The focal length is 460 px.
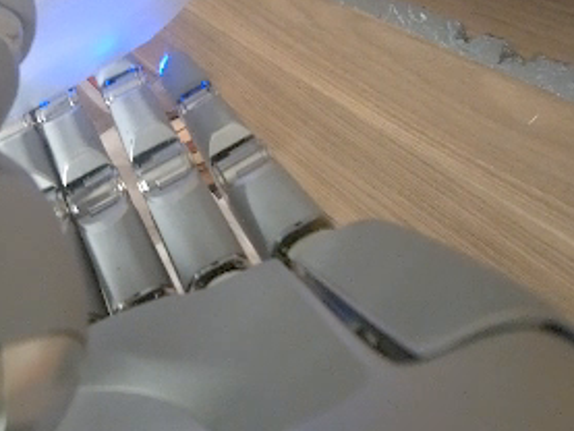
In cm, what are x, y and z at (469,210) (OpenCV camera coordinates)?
(12.0, -0.5, 39.2)

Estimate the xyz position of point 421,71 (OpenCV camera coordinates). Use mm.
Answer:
(80, -87, 340)

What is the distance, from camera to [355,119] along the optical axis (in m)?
0.419

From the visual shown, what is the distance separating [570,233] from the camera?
344 mm

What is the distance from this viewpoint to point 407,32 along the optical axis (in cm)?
32.7

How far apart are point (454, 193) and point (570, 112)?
108 millimetres

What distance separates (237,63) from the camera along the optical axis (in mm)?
502

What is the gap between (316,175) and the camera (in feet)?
1.721

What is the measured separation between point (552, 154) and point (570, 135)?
0.016 metres

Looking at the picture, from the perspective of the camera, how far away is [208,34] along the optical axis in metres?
0.505

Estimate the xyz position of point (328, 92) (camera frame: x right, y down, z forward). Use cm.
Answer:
(3.0, -9.7, 42.2)

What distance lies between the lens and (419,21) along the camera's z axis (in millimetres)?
316

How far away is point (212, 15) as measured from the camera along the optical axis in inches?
18.81

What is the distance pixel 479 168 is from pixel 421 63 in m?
0.076

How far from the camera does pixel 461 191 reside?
1.266ft
